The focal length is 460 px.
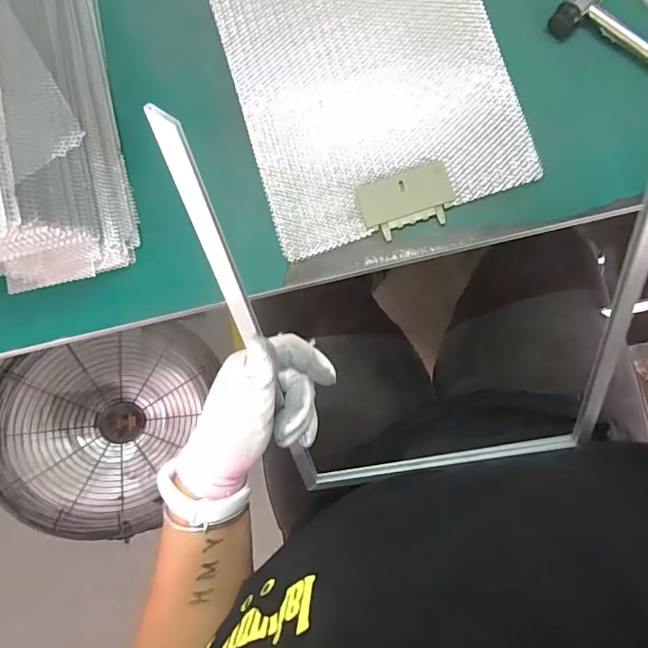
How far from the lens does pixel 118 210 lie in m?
0.464

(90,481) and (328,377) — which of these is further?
(90,481)

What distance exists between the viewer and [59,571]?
5.679 feet

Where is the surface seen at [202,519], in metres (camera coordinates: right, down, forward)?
(-0.086, 0.142, 0.345)

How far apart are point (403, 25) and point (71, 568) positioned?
2.004 meters

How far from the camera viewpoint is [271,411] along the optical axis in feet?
1.066

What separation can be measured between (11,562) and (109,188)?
174.8cm

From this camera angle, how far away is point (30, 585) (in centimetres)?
168.6

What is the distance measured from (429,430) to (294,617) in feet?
0.920

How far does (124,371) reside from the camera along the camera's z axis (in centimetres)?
97.9

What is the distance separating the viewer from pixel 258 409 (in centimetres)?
31.8

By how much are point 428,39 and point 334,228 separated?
0.204m

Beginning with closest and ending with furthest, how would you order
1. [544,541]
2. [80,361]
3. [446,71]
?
[544,541] < [446,71] < [80,361]

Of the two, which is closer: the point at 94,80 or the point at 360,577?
the point at 360,577

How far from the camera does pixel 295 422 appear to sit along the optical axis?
1.129 feet

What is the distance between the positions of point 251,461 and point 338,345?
0.267 metres

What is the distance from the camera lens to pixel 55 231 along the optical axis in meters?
0.395

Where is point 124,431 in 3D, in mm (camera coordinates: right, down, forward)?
(-383, 209, 939)

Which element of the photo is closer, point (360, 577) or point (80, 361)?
point (360, 577)

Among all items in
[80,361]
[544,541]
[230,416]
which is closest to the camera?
[544,541]

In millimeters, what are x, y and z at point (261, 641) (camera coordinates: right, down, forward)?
(-32, 172, 255)

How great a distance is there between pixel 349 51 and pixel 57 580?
1979 mm

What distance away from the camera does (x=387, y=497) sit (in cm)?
32.3
